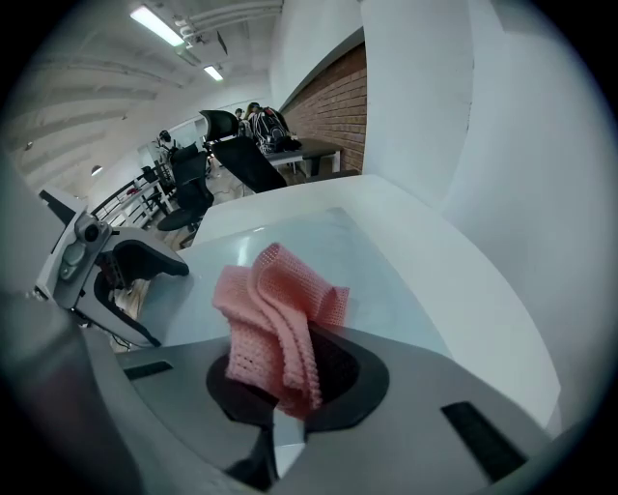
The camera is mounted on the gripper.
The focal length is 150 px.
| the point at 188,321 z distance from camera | 11.7 cm |
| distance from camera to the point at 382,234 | 26.0 cm |
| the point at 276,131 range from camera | 108.4 cm |
